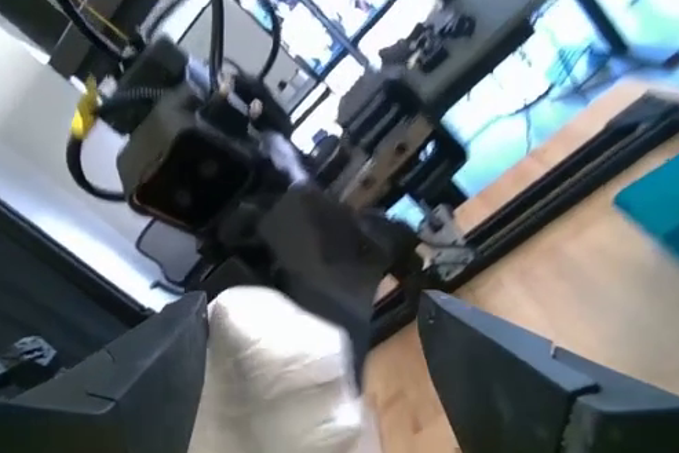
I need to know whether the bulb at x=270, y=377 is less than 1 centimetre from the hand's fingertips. no
